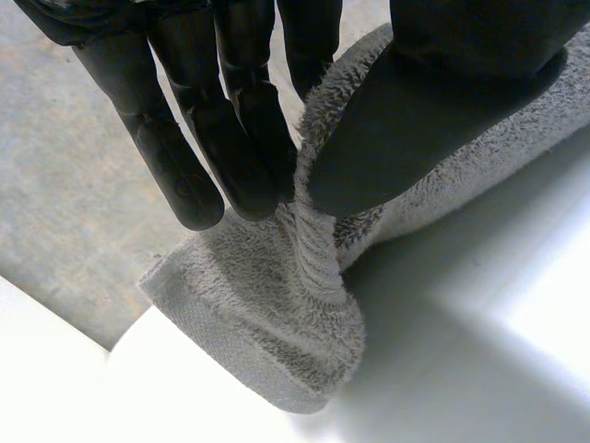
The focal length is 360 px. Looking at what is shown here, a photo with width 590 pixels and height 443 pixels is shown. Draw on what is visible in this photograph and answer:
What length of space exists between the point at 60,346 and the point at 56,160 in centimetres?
29.5

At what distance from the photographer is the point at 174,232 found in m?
0.66

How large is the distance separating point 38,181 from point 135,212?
152 mm

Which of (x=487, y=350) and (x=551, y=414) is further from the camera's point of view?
(x=487, y=350)

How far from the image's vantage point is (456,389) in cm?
15.9

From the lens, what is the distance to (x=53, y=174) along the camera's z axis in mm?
582

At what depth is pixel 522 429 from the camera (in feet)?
0.44

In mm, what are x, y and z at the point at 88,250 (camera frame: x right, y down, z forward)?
(-358, 45, 620)

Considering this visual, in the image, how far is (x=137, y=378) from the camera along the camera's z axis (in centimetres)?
45.3

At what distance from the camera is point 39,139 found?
56.8cm

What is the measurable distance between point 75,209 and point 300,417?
0.56 meters

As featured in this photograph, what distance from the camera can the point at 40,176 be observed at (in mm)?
578

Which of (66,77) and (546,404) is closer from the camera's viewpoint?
(546,404)

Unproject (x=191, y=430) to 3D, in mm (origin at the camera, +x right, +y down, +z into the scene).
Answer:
(-84, 165, 288)

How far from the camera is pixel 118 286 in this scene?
2.121ft

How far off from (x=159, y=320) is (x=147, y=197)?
0.705ft

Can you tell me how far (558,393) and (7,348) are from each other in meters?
0.60

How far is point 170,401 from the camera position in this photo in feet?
1.15

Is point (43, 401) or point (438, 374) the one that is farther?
point (43, 401)

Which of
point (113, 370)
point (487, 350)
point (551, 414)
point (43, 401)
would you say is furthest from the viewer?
point (113, 370)

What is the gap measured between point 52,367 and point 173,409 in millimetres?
293

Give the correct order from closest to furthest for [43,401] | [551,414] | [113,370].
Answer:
[551,414], [43,401], [113,370]

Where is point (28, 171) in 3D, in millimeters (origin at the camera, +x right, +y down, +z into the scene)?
(-427, -85, 572)
